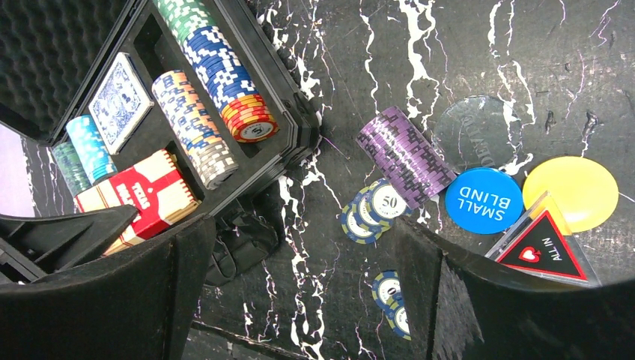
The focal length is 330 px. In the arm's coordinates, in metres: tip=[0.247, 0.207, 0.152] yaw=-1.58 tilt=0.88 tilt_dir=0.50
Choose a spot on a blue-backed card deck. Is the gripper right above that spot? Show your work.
Blue-backed card deck: at (122, 103)
Going straight down, the gripper lands at: (389, 186)
Error right in the image: about -0.263 m
Error up in the image: about 0.075 m
Image right, in the arm's axes = (cos(yaw), sin(yaw)) = (cos(-1.58), sin(-1.58)) = (-0.009, -1.000)
Image up, in the arm's axes = (-sin(yaw), cos(yaw)) = (1.000, -0.009)
Move = error right * image right + error up * image up = -0.263 * (-0.009, -1.000) + 0.075 * (1.000, -0.009) = (0.077, 0.262) m
New position = tip + move = (0.247, 0.207) + (0.077, 0.262) = (0.324, 0.469) m
Length of the move = sqrt(0.077^2 + 0.262^2) = 0.273 m
Lined up (within 0.02 m)? 0.273 >= 0.02, so no
